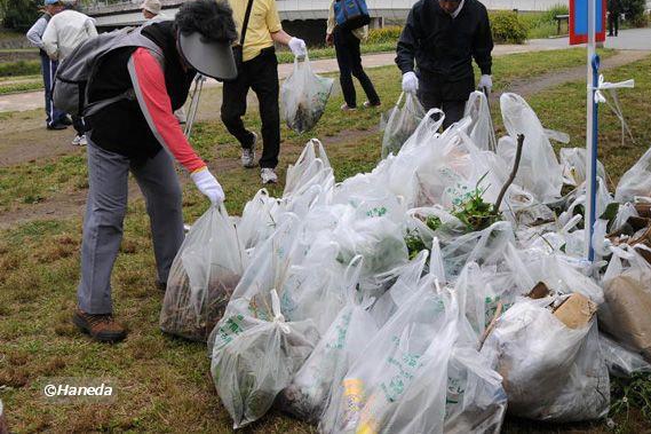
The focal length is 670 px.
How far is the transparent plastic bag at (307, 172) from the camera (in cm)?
353.3
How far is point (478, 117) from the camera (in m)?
3.908
